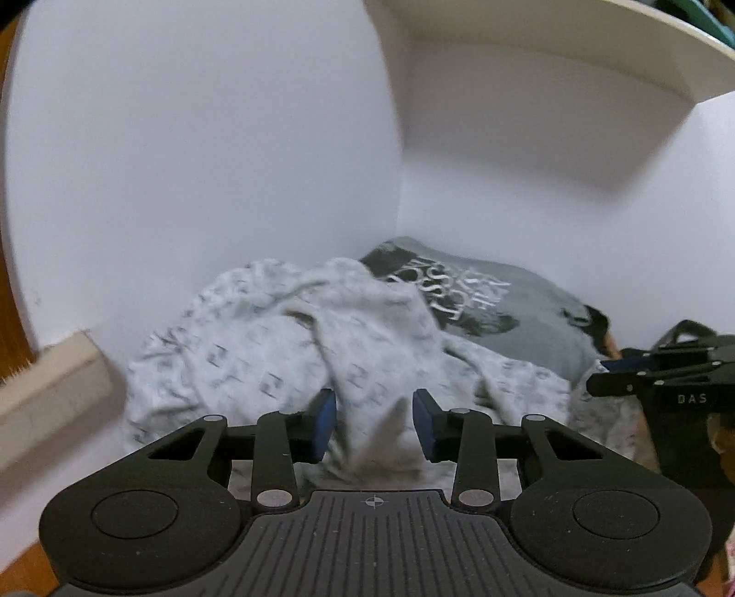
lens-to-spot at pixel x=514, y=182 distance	508 millimeters
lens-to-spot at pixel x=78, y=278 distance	153 millimeters
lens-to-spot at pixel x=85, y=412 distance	169 millimeters
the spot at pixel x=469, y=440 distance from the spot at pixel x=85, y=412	243 millimeters
